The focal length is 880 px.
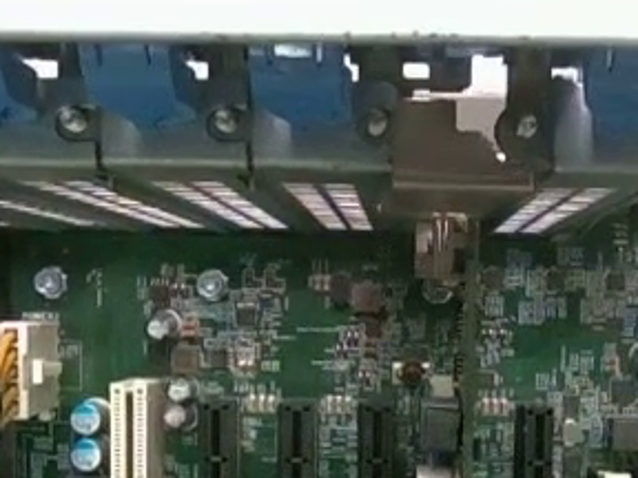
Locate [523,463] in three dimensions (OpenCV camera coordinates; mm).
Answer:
(52, 58, 215)

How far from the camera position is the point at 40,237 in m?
0.237

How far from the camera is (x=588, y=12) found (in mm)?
78

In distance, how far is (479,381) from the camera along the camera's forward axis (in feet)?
0.726

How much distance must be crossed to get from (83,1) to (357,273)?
15.1 centimetres

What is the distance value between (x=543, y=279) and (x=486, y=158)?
0.110 m

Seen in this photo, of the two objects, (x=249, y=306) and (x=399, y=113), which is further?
(x=249, y=306)

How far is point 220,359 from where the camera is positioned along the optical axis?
228 mm

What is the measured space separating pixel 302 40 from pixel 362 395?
0.506 ft

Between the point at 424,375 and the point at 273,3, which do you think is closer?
the point at 273,3

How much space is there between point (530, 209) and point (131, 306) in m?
0.117

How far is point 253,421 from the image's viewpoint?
22.6 centimetres

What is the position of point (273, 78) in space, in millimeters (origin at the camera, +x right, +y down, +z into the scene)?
(-5, -19, 110)

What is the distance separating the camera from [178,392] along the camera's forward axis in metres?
0.220

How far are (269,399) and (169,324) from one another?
0.104 feet

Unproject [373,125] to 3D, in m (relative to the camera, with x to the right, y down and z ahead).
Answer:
(0.008, -0.015, 0.120)

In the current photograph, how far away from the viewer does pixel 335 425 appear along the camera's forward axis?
0.736 ft

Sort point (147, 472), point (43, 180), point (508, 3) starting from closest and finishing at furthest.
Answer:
1. point (508, 3)
2. point (43, 180)
3. point (147, 472)

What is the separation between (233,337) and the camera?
22.9 centimetres

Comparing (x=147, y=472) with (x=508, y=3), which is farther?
(x=147, y=472)

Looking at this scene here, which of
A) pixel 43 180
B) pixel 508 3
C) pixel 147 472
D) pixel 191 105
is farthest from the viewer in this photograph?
pixel 147 472

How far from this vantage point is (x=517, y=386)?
0.220m

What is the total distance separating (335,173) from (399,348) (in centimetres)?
10.9
